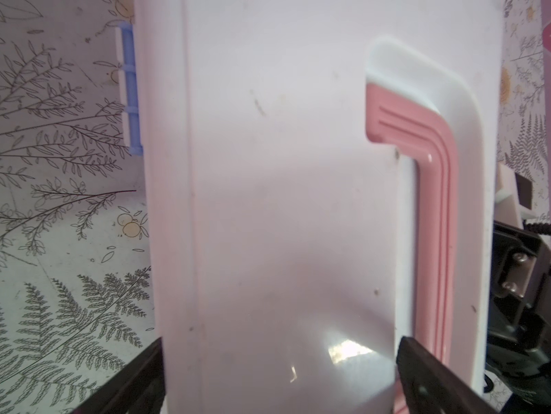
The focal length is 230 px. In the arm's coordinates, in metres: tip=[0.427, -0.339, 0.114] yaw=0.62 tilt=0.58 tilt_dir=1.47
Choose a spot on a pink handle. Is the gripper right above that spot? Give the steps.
Pink handle: pixel (401, 124)
Where the gripper would land: (235, 276)
Error right in the image ≈ 0.036 m
Error up in the image ≈ 0.083 m
Image right, in the arm's axes = (cos(yaw), sin(yaw)) = (cos(0.62), sin(0.62)) = (0.814, 0.581)
Image up, in the arm's axes = (-sin(yaw), cos(yaw)) = (-0.581, 0.814)
Move = error right × image right + error up × image up = 0.036 × (0.814, 0.581) + 0.083 × (-0.581, 0.814) = (-0.019, 0.088) m
Target = tip + move = (0.427, -0.339) + (-0.019, 0.088) = (0.408, -0.251) m
Length of the move = √((-0.019)² + 0.088²) = 0.090 m
Lined up (within 0.02 m)? 0.090 ≥ 0.02, so no
